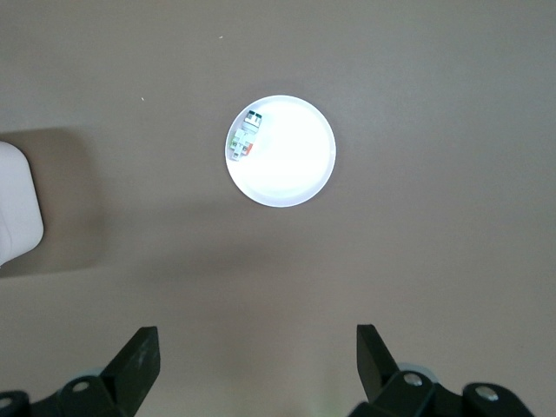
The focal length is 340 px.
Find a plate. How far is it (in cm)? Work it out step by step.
Position in the image: (288, 165)
Edge pixels: (280, 95), (280, 206)
Size in pixels = 206 - 95 = 111 px
Real size ~ 18.5 cm
Distance = focal length * real size / size in pixels = 340 * 18.5 / 111 = 56.7 cm
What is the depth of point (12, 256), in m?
0.54
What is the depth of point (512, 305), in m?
0.62
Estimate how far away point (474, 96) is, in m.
0.56
